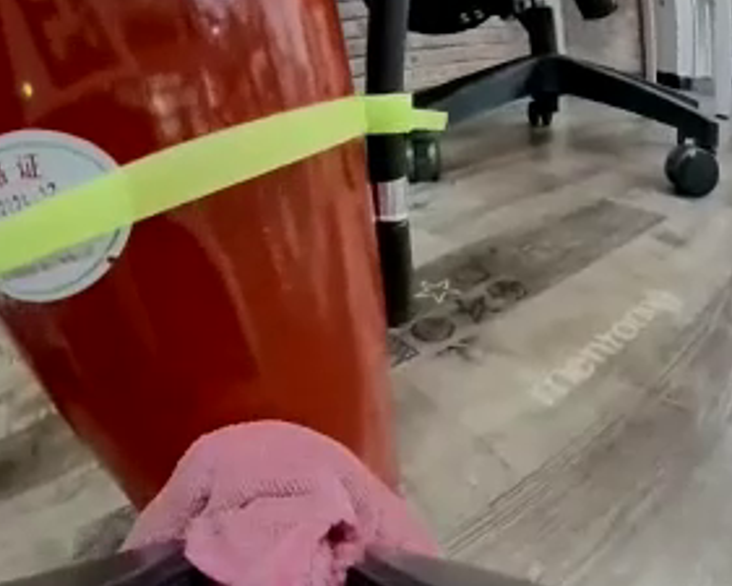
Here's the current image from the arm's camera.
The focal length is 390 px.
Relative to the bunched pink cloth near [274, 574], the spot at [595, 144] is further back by 25 in.
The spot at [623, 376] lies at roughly 8 in from the camera.
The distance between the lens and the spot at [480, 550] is 5 in.
